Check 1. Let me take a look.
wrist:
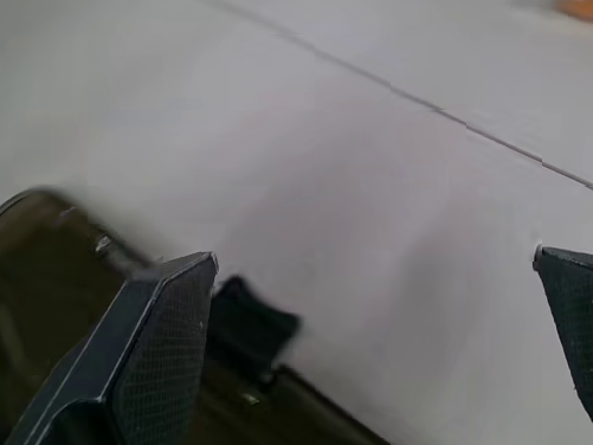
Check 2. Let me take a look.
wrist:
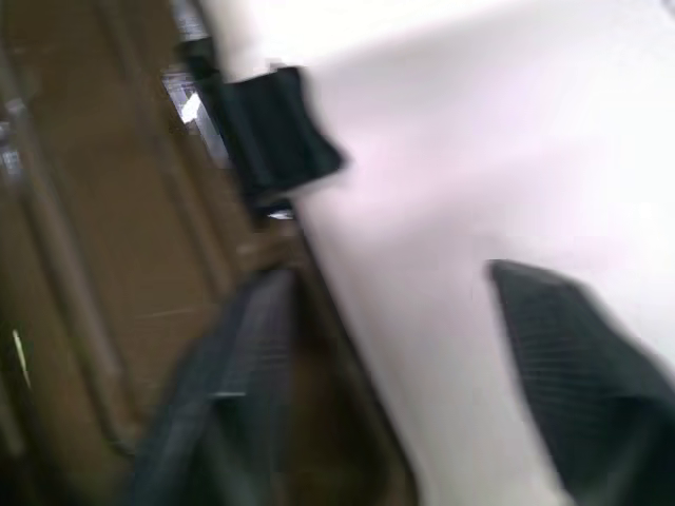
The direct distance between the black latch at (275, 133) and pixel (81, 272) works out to 0.058 m.
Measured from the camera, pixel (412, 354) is 0.100 m away.
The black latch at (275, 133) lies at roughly 0.106 m from the camera.
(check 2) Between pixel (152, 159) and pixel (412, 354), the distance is 0.081 m.
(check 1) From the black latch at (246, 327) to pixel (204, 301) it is 0.079 m.
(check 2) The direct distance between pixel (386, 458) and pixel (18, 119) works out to 0.122 m.
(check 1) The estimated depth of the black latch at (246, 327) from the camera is 0.170 m.
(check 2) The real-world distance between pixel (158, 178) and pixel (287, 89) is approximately 0.040 m.
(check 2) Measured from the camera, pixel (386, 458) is 0.091 m away.
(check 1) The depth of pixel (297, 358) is 0.165 m.
